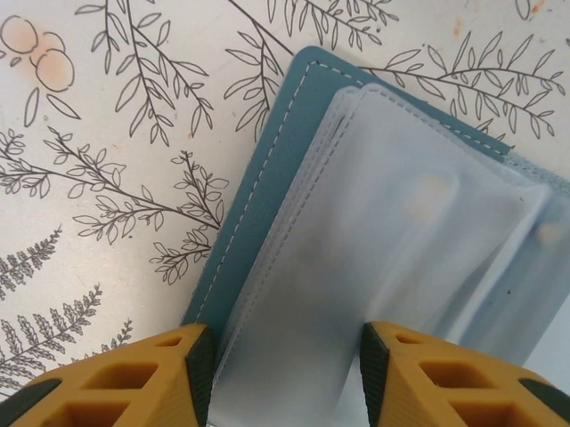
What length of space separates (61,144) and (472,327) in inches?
4.57

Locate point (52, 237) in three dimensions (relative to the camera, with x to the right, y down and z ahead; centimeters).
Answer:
(-6.1, 0.7, 9.1)

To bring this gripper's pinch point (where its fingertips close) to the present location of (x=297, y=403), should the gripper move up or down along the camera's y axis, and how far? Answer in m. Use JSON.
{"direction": "down", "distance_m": 0.018}

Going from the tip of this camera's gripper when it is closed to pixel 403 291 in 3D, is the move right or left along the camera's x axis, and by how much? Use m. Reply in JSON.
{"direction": "right", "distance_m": 0.030}

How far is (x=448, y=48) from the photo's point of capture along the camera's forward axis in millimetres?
87

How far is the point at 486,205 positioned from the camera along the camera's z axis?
8.9cm

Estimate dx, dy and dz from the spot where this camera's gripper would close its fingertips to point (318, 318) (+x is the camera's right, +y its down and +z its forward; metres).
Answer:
(0.008, -0.007, -0.002)

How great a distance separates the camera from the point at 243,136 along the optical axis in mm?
89

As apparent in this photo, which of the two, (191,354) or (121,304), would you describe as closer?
(191,354)

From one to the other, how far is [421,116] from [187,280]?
74 millimetres

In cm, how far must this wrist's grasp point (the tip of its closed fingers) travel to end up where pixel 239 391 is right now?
1.9

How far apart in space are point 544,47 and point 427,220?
5.3cm

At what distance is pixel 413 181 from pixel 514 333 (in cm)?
5.1

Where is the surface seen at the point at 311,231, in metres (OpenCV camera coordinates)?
(0.006, 0.005, 0.088)

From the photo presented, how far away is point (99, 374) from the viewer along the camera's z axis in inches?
2.60

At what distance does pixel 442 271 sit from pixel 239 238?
0.053 meters

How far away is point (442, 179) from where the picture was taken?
0.087 metres

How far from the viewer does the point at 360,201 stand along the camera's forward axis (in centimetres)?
8.6

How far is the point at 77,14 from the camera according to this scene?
0.082 metres

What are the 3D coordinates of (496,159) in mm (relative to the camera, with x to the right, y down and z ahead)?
(55, -14, 92)

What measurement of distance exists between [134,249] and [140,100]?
0.038 m

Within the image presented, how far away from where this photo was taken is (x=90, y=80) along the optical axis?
3.32 inches

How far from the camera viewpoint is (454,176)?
87mm
